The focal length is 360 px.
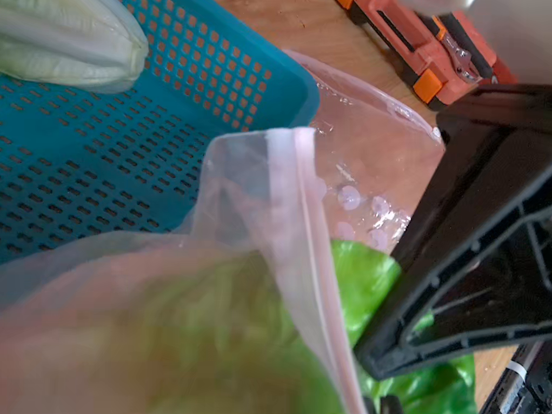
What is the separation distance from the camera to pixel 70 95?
0.383m

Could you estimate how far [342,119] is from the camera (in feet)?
1.547

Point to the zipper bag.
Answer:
(223, 208)

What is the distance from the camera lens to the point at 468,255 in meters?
0.099

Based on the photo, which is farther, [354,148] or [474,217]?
[354,148]

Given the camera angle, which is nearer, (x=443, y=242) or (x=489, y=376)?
(x=443, y=242)

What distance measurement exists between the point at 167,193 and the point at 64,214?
73 mm

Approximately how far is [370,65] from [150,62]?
303 millimetres

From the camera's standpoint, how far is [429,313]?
112 millimetres

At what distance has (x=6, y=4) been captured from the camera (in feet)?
1.051

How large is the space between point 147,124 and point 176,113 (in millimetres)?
29

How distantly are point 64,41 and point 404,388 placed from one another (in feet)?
1.096

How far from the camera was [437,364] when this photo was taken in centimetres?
11.0

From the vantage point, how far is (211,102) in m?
0.392

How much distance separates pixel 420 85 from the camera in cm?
52.3

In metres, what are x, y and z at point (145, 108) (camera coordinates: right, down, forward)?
(-0.117, -0.089, 0.398)

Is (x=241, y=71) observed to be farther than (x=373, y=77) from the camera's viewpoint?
No

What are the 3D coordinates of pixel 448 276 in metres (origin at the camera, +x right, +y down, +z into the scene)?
(0.054, 0.020, 0.104)
